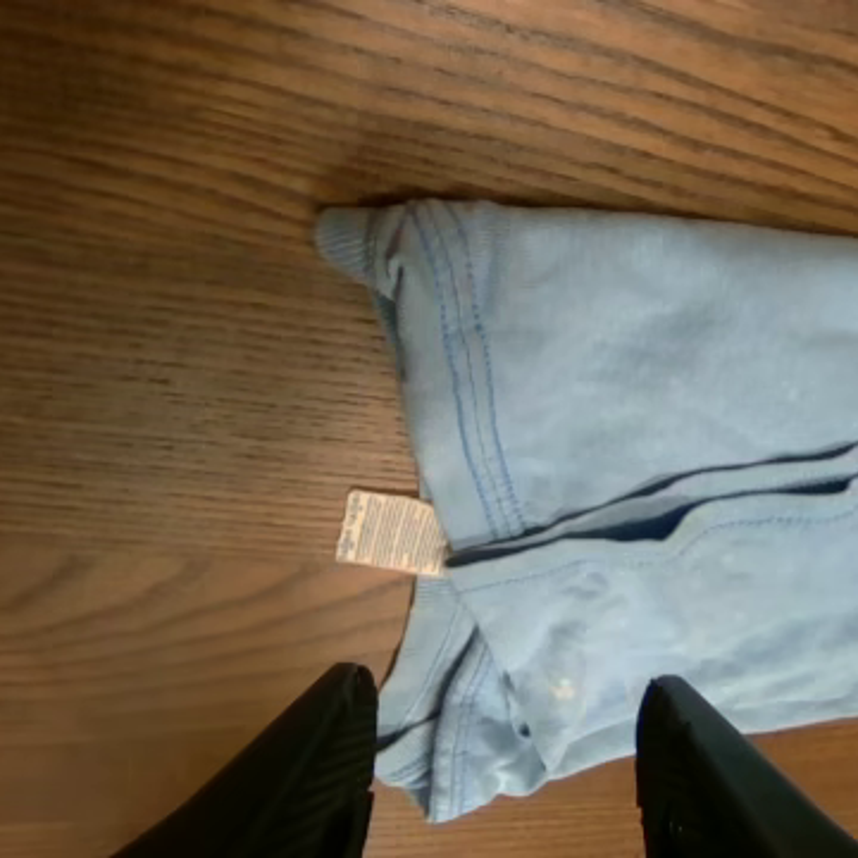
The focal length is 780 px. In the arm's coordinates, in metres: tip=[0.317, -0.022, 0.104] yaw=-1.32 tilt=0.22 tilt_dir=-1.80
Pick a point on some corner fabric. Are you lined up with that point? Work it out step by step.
Corner fabric: pixel (840, 475)
Going straight down, the gripper lands at: (426, 355)
Offset right in the picture ≈ 0.116 m
Offset up in the picture ≈ -0.048 m
Picture right, in the arm's axes = (cos(yaw), sin(yaw)) = (cos(-1.32), sin(-1.32)) = (0.248, -0.969)
Picture up, in the arm's axes = (-sin(yaw), cos(yaw)) = (0.969, 0.248)
Move = offset right × picture right + offset up × picture up = 0.116 × (0.248, -0.969) + (-0.048) × (0.969, 0.248) = (-0.018, -0.124) m
Target = tip + move = (0.317, -0.022) + (-0.018, -0.124) = (0.299, -0.146) m
Distance to move = √((-0.018)² + (-0.124)²) = 0.125 m
Lined up (within 0.02 m)? 0.125 ≥ 0.02, so no
